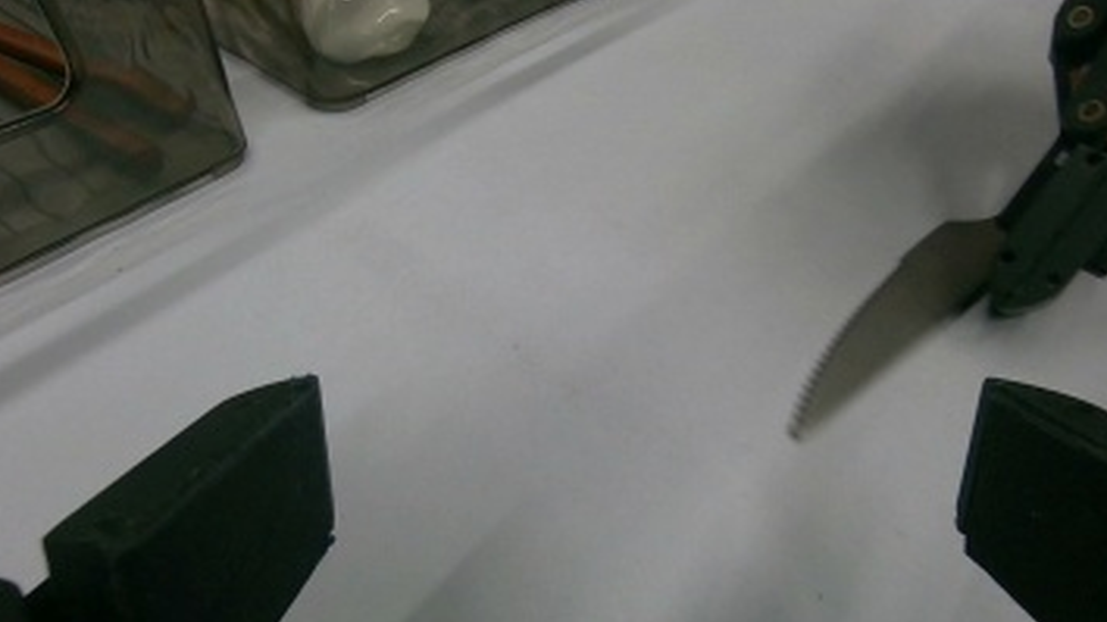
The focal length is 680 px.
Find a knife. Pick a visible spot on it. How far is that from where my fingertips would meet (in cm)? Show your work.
Where the fingertips would meet: pixel (642, 404), depth: about 11.4 cm
Knife: pixel (883, 323), depth: about 17.3 cm
Forward = object depth - fingertip depth = 17.3 - 11.4 = 5.9 cm
Right of the fingertips: about 6.7 cm
Down from the fingertips: about -1.7 cm
Straight-line distance = sqrt(forward^2 + right^2 + down^2) = sqrt(5.9^2 + 6.7^2 + (-1.7)^2) = 9.1 cm
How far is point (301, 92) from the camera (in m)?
0.204
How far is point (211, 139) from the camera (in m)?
0.175
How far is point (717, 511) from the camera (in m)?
0.136
